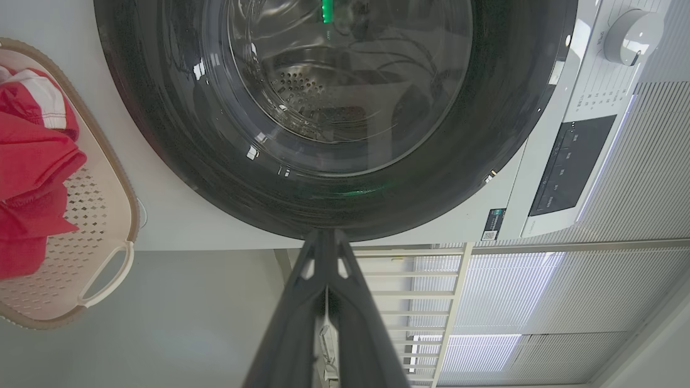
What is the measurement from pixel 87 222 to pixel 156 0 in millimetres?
339

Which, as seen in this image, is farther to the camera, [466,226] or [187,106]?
[466,226]

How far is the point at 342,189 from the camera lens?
426 mm

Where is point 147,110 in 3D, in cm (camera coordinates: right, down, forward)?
(-23.4, -9.8, 34.6)

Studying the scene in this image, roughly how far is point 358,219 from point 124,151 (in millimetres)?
352

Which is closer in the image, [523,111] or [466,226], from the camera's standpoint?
[523,111]

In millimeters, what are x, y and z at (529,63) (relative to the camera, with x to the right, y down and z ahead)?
(184, -131, 312)

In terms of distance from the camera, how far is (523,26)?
0.977 ft

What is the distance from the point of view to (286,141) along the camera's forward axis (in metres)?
0.435

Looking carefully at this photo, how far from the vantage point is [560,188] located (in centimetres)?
47.0

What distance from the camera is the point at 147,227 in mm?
508

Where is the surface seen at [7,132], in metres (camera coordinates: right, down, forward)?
(-0.329, -0.060, 0.266)

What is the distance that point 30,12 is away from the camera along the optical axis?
1.034 ft

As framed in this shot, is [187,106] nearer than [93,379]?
Yes

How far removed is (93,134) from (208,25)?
22.5cm

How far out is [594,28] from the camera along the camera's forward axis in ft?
1.105

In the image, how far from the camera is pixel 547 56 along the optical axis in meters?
0.302

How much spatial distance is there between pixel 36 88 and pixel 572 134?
66.2 cm

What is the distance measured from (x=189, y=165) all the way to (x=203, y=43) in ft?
0.489

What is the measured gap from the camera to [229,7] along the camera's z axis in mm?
337

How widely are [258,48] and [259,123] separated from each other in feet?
0.317
